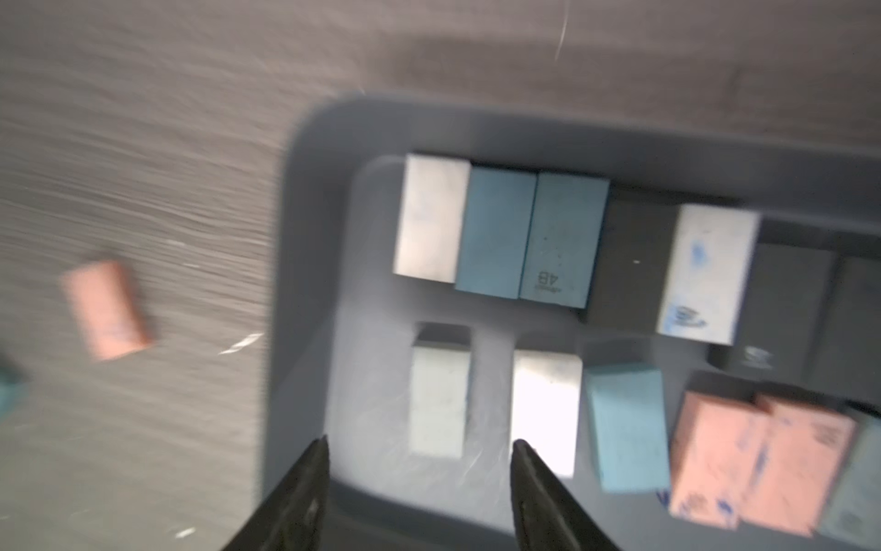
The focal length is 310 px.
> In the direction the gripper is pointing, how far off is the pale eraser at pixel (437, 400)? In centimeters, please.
3.4 cm
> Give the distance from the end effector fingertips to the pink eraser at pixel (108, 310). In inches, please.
7.0 in
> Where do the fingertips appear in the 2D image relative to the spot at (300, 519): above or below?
above
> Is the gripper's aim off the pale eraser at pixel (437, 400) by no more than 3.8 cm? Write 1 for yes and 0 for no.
1
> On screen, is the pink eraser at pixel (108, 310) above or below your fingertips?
above
